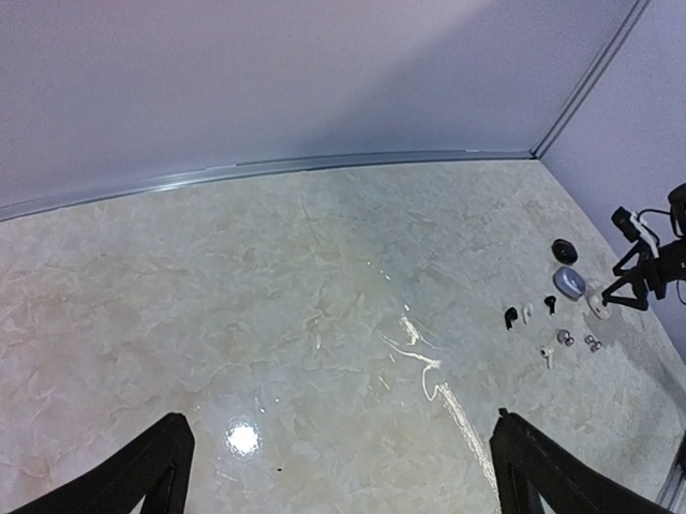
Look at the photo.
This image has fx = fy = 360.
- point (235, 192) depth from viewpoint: 44.3cm
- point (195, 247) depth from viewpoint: 37.7cm
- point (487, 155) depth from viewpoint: 73.1cm
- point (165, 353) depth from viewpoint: 30.0cm
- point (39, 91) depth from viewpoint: 26.3cm
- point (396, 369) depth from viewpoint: 36.2cm
